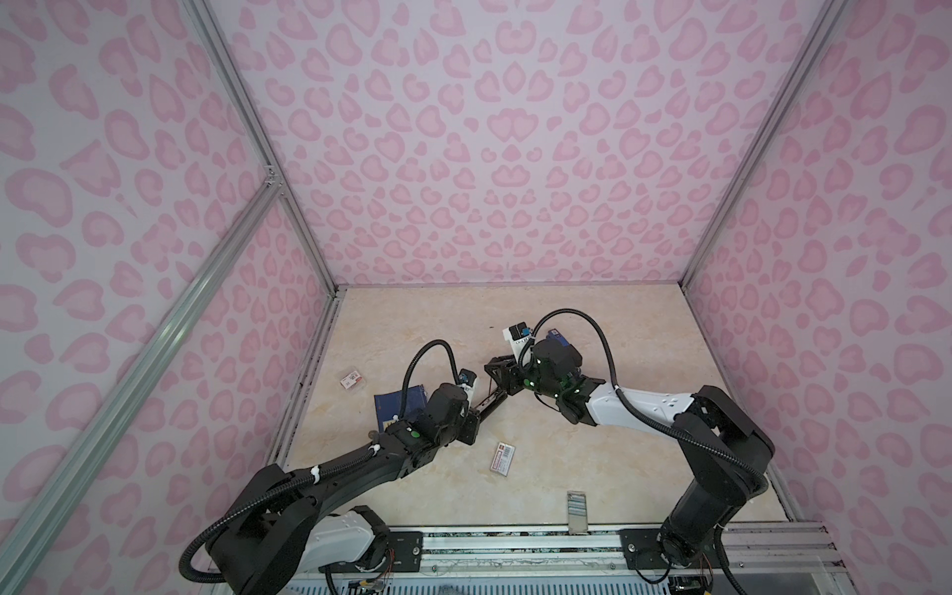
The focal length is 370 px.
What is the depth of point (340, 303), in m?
1.20
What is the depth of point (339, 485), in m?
0.48
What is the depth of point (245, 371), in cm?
85.1
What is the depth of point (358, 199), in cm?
102.0
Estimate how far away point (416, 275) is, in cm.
123.6
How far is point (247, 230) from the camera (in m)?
0.79
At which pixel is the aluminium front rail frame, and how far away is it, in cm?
(474, 562), 73.8 cm
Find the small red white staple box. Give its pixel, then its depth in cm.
(352, 379), 97.2 cm
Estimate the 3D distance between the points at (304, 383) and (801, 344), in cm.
124.5
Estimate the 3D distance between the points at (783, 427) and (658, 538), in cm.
43.3
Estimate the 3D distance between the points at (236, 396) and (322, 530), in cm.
45.2
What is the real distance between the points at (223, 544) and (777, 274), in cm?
116.7
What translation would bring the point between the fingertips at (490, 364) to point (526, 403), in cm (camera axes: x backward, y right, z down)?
-9.7, 9.6, 11.4
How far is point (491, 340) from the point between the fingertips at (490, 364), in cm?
22.2
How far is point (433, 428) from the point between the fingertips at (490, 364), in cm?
25.4
